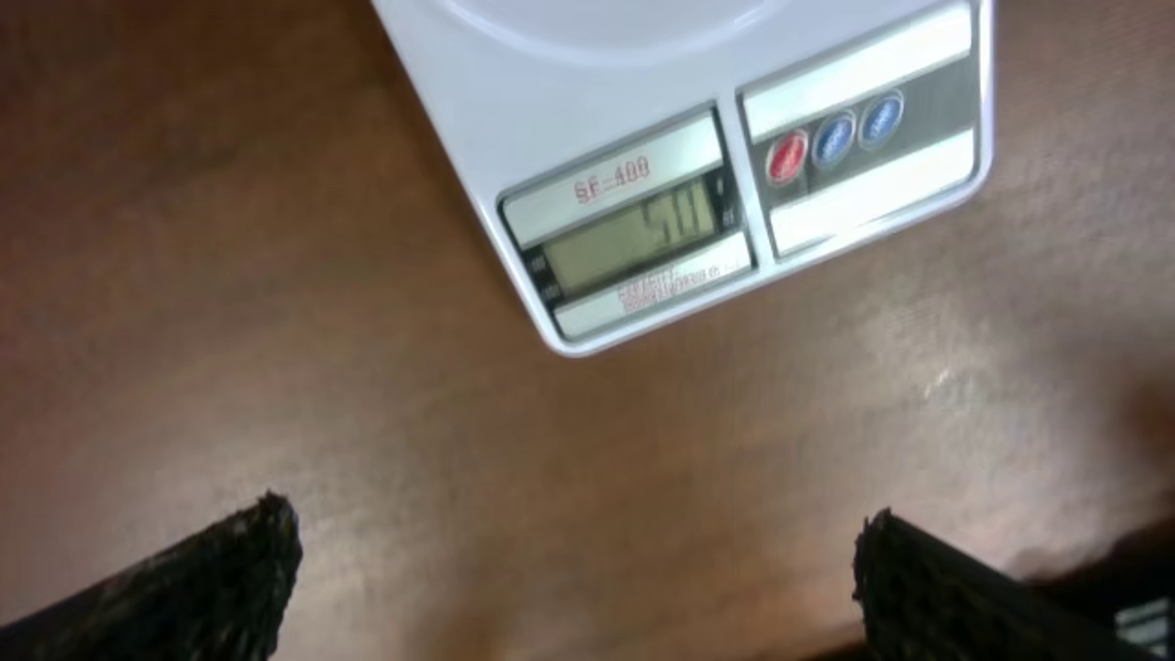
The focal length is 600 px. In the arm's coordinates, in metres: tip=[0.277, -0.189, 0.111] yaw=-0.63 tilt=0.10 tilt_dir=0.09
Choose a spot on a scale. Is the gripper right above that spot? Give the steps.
Scale: at (694, 140)
Where the gripper would land: (561, 313)
Error right in the picture ~ 0.037 m
Error up in the picture ~ 0.054 m
Picture right, in the arm's axes = (cos(yaw), sin(yaw)) = (cos(-0.63), sin(-0.63)) = (0.808, -0.589)
Picture up, in the arm's axes = (-sin(yaw), cos(yaw)) = (0.589, 0.808)
Move = error right * picture right + error up * picture up = 0.037 * (0.808, -0.589) + 0.054 * (0.589, 0.808) = (0.062, 0.022) m
Target = tip + move = (0.277, -0.189) + (0.062, 0.022) = (0.339, -0.167) m
Length of the move = sqrt(0.062**2 + 0.022**2) = 0.066 m
Lined up (within 0.02 m)? 0.066 >= 0.02, so no
